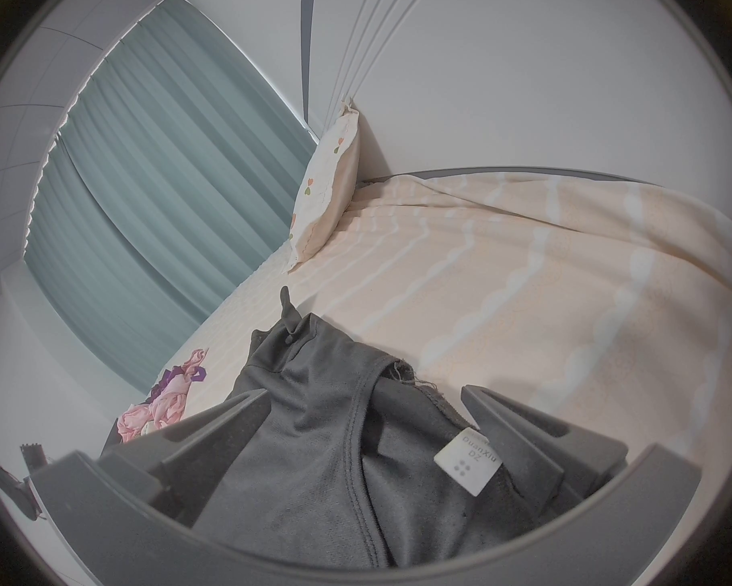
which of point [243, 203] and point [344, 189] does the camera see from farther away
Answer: point [243, 203]
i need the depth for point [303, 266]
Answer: 489 mm
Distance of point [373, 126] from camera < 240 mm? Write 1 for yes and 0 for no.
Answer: 0
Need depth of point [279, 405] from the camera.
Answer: 179 mm
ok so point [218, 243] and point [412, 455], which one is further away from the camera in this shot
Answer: point [218, 243]
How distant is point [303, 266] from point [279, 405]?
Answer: 361 mm
